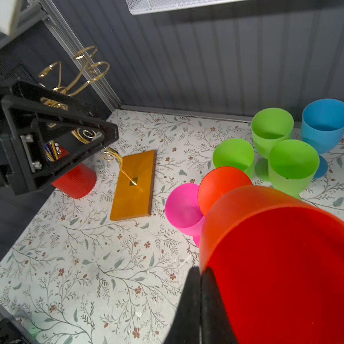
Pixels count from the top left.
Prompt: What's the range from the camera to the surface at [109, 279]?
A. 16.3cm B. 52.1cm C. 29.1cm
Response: B

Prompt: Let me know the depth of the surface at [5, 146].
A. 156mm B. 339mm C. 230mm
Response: A

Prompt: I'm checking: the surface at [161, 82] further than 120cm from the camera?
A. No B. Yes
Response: A

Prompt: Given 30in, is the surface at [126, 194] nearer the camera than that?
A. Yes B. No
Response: A

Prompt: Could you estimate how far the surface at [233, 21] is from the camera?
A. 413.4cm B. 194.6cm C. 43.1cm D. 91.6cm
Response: C

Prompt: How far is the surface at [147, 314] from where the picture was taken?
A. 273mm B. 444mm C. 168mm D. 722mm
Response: B

